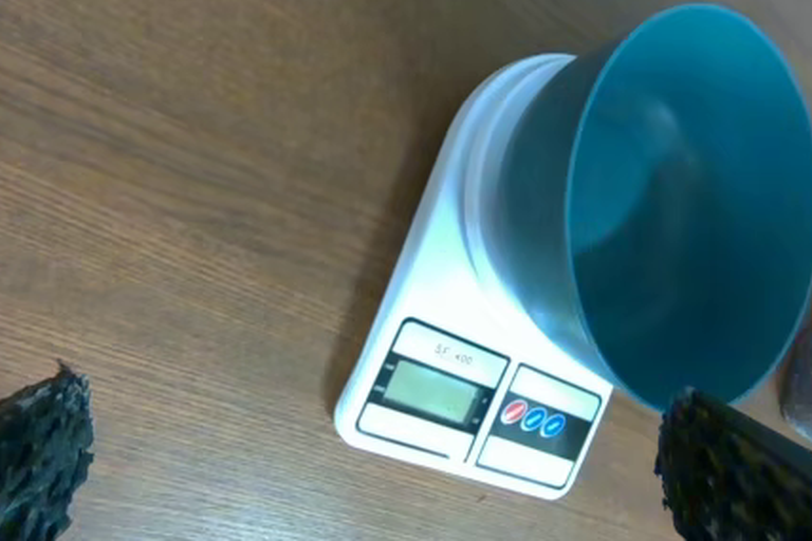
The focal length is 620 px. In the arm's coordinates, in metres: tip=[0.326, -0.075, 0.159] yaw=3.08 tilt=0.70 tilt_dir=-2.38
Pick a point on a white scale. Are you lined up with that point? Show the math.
White scale: at (471, 401)
Where the gripper would land if lowered straight down: (167, 295)
Error right in the image: about 0.139 m
Error up in the image: about -0.056 m
Image right, in the arm's axes = (cos(yaw), sin(yaw)) = (cos(3.08), sin(3.08)) = (-0.998, 0.062)
Image up, in the arm's axes = (-sin(yaw), cos(yaw)) = (-0.062, -0.998)
Move = error right * image right + error up * image up = 0.139 * (-0.998, 0.062) + (-0.056) * (-0.062, -0.998) = (-0.135, 0.065) m
Target = tip + move = (0.326, -0.075) + (-0.135, 0.065) = (0.191, -0.010) m
Length of the move = sqrt((-0.135)^2 + 0.065^2) = 0.150 m
Lined up (within 0.02 m)? 0.150 >= 0.02, so no
